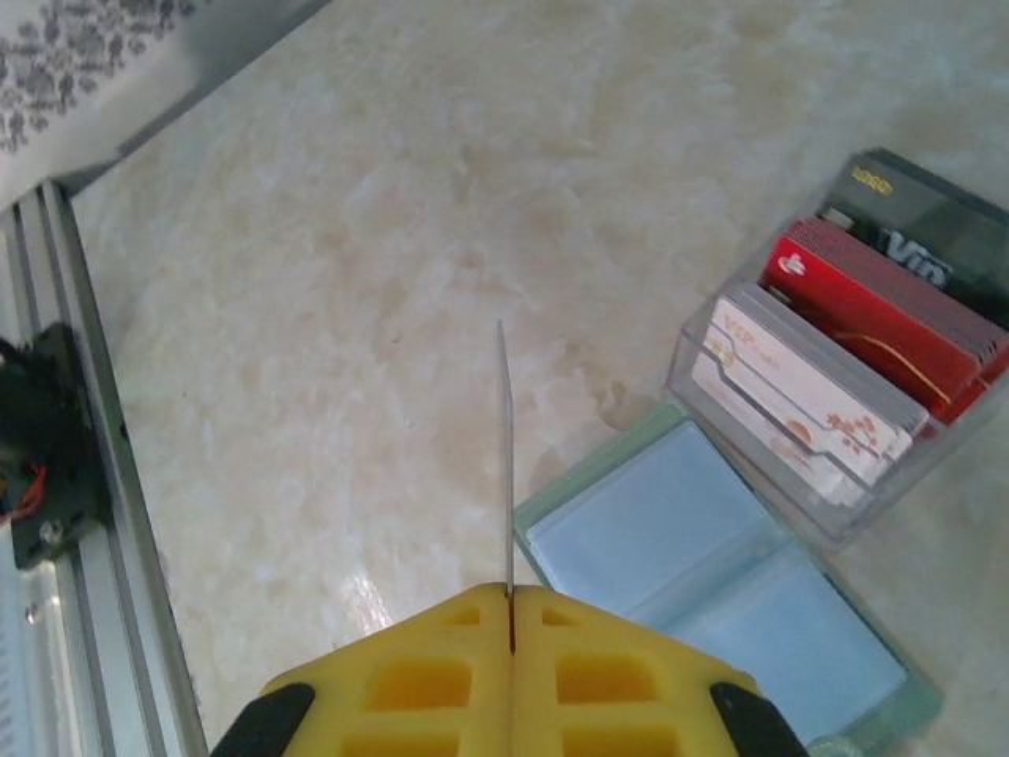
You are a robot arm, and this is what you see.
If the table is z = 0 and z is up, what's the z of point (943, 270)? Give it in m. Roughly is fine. 0.06
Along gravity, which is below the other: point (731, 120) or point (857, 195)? point (731, 120)
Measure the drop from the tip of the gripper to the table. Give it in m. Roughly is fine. 0.20
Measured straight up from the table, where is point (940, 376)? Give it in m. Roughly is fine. 0.06
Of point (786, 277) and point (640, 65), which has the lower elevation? point (640, 65)
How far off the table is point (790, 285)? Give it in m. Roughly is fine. 0.05
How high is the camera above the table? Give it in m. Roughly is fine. 0.29
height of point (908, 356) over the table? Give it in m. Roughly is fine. 0.06
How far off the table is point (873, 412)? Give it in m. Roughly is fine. 0.06
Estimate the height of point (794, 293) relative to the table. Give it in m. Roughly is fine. 0.05
